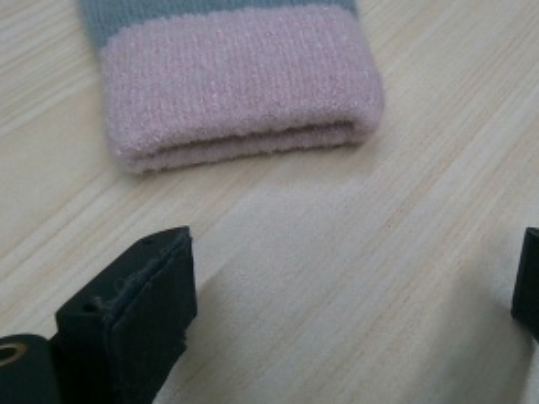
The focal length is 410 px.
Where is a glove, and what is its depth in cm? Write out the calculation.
Position in the image: (243, 77)
Opposite edges: (104, 87), (368, 51)
Size in pixels = √((368 − 104)² + (87 − 51)²) = 266 px
Real size ≈ 7.9 cm
Distance from the camera = focal length × real size / size in pixels = 410 × 7.9 / 266 = 12.2 cm
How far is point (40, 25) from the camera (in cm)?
15.4
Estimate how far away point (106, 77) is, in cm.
12.1
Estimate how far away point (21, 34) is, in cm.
15.1
